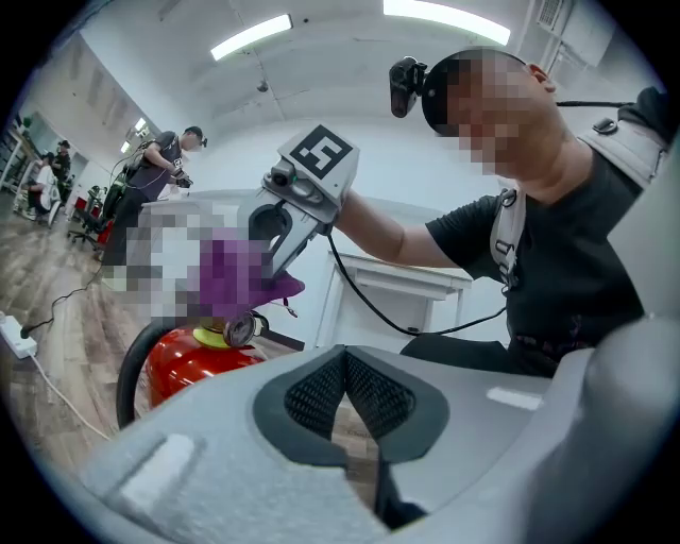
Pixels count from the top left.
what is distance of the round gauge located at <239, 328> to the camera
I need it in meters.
That's 0.14 m.

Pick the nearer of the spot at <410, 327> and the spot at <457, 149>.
The spot at <410, 327> is in front.

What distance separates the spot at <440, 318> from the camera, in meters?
Depth: 1.14 m.

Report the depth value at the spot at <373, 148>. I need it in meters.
It's roughly 1.57 m from the lens.

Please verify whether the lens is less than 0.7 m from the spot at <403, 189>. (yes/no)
no

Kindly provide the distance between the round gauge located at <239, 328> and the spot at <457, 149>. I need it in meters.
That's roughly 2.51 m.

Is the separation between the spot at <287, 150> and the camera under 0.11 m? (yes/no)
no

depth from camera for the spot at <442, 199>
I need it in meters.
Depth: 1.30 m.

